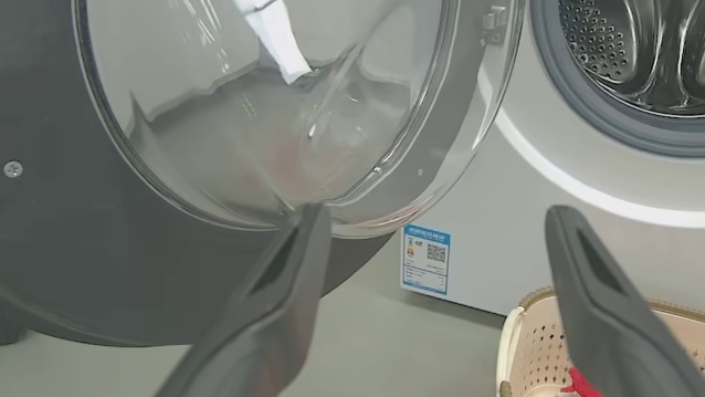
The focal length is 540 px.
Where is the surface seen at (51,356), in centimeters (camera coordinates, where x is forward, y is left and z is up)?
(71.6, 34.9, -18.3)

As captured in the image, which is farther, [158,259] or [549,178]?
[549,178]

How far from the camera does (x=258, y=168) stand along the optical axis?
0.953 feet

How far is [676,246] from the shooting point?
541 millimetres

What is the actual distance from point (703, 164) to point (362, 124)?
0.398 metres

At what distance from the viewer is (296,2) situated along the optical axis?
26.3 centimetres

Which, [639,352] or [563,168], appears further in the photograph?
[563,168]

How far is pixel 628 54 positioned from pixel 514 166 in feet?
1.208

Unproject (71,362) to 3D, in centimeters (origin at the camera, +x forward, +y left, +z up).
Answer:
(70.9, 32.3, -18.8)

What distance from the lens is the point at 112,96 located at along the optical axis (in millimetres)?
247

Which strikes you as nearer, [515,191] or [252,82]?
[252,82]

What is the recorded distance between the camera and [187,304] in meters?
0.330

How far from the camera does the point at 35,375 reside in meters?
0.693

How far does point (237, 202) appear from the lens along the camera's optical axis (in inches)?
11.89

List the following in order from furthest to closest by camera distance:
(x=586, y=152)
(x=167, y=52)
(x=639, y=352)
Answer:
(x=586, y=152)
(x=167, y=52)
(x=639, y=352)

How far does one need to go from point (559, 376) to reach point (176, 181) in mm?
498

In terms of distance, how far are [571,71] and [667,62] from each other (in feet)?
1.191

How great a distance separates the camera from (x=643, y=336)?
66 millimetres

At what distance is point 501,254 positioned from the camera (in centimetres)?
65.2

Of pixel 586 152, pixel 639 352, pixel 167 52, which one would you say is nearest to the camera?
pixel 639 352

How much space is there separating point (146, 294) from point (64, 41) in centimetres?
13.7

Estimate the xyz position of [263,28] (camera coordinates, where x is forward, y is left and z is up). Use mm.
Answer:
(257, 42, 80)

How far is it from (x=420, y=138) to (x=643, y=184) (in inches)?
12.91
